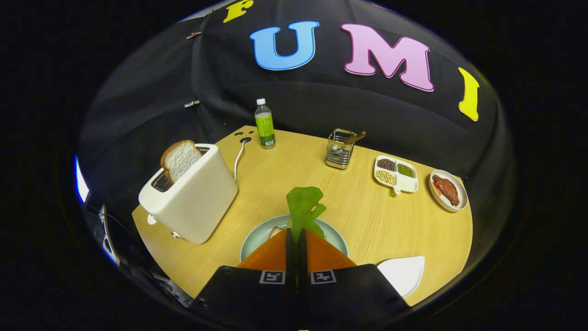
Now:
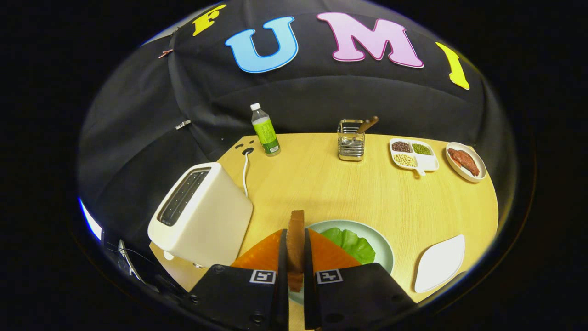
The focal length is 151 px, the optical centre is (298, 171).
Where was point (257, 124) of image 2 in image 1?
[258, 117]
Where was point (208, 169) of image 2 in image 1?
[206, 149]
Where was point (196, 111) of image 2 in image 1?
[207, 93]
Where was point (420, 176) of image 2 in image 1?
[395, 194]
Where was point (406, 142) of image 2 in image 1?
[393, 161]
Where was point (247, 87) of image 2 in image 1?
[258, 80]
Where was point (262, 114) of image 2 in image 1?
[265, 109]
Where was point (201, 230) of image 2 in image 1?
[188, 201]
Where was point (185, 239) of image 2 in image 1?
[172, 207]
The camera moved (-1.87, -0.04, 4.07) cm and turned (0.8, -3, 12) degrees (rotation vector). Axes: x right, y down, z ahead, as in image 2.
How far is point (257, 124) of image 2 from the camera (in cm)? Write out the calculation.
Match in image 1: (258, 117)
Lens distortion: too large to triangulate
Depth by eye ≈ 45.0 cm
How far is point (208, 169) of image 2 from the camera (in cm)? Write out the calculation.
Match in image 1: (206, 149)
Lens distortion: too large to triangulate
Depth by eye ≈ 25.2 cm
